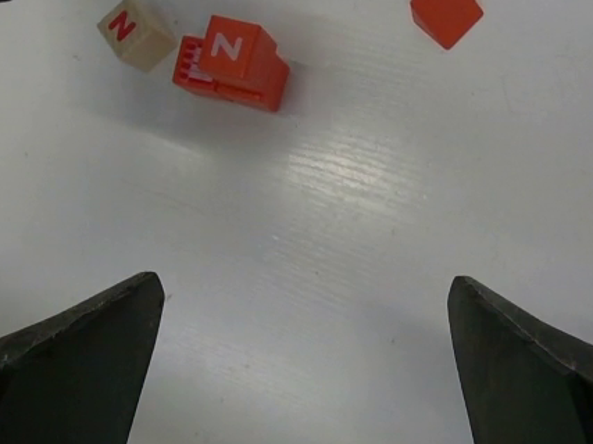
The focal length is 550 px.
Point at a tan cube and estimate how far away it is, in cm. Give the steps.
Pixel: (136, 33)
Endpoints: (116, 53), (158, 16)
Span in the image = √((158 − 116)² + (53 − 16)²) = 56 px
True span ≈ 3.6 cm
Depth = focal length × true span / span in the image = 550 × 3.6 / 56 = 35.4 cm
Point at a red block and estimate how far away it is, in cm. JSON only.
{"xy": [445, 7], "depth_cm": 30.1}
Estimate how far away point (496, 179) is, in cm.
30.6
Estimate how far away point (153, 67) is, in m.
0.360
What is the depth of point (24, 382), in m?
0.083
